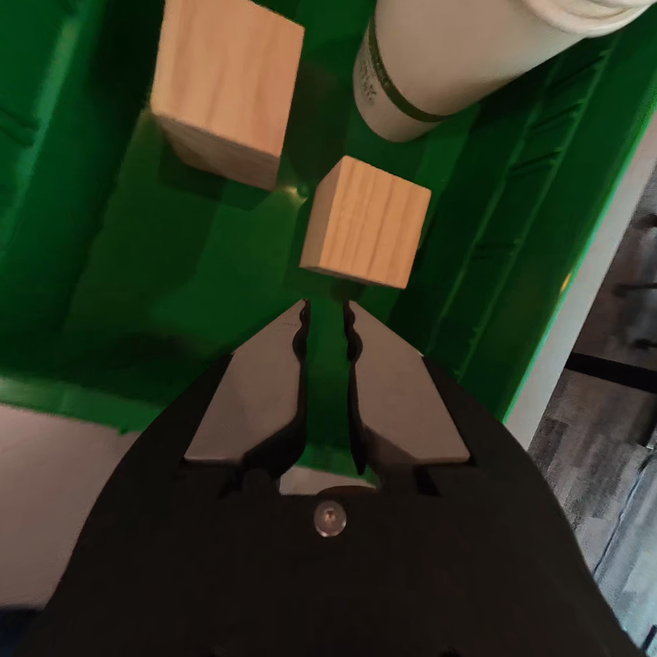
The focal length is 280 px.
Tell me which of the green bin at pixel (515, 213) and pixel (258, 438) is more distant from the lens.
The green bin at pixel (515, 213).
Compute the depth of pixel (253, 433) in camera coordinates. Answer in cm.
7 cm.
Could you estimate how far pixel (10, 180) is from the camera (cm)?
10 cm.
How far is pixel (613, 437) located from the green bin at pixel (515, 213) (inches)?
86 in.
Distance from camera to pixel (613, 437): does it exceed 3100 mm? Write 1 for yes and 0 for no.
0
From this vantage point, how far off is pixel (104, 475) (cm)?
17 cm.
